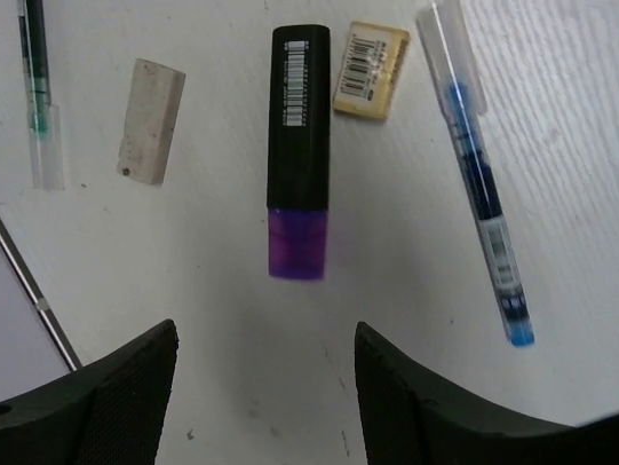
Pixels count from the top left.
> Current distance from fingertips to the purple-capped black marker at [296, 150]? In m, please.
0.081 meters.
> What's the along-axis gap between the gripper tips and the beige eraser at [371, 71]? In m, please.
0.089 meters.
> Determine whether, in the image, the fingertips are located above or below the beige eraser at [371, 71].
Below.
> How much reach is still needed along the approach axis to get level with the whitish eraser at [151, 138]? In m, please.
0.102 meters.
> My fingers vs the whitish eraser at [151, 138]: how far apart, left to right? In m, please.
0.056 meters left.
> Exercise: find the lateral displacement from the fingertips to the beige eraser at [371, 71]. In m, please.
0.040 meters right.
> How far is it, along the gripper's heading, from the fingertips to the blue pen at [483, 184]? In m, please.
0.058 meters.
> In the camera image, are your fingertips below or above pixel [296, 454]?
Above.
